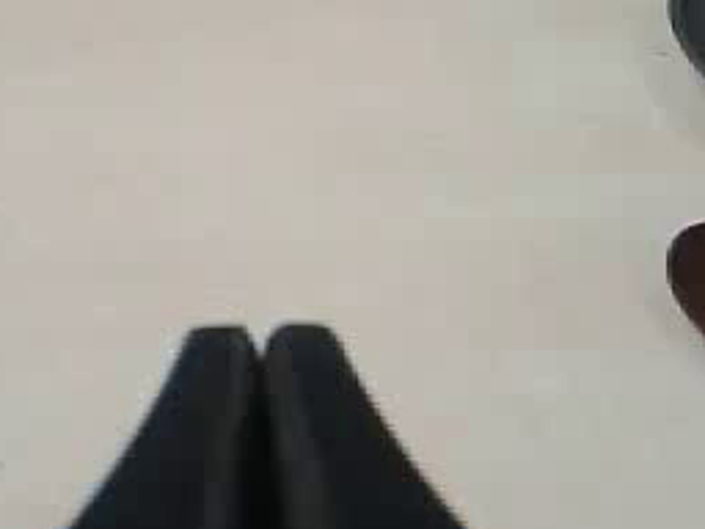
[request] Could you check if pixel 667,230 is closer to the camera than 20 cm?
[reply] No.
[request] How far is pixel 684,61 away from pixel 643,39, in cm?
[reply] About 1.9 cm, straight-line.
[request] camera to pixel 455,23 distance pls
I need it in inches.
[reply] It's 20.4 in away.
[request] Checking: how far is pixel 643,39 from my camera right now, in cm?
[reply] I'd say 51.2 cm.
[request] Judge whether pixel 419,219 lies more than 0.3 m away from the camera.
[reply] Yes.
